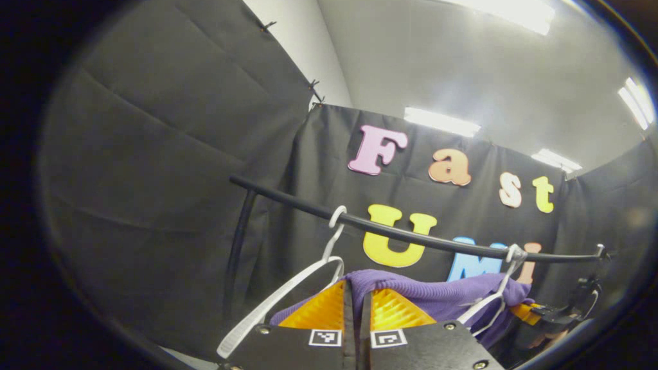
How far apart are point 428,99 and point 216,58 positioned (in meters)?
2.728

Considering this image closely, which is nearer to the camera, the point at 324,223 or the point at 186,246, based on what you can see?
the point at 186,246

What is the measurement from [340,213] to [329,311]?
21.6 cm

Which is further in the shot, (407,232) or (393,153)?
(393,153)

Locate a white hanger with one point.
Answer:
(497, 295)

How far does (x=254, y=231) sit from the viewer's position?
0.910m

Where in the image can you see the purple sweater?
[446, 297]

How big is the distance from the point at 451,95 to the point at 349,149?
209.2cm

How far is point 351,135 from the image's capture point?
116.1 cm

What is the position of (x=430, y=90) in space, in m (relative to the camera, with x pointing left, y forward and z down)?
(-1.324, 2.217, -1.421)

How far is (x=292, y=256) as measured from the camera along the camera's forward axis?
0.895 metres

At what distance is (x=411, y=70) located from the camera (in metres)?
1.980

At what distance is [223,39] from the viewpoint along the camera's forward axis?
568 millimetres

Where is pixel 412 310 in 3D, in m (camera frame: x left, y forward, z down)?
(-0.043, 0.086, 0.080)

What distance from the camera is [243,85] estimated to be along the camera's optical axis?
77.9 centimetres

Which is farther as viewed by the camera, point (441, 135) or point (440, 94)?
point (440, 94)

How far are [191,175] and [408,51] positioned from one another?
2.360 metres

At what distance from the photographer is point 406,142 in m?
1.075

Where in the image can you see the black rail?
[426,239]

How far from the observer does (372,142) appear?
3.639ft
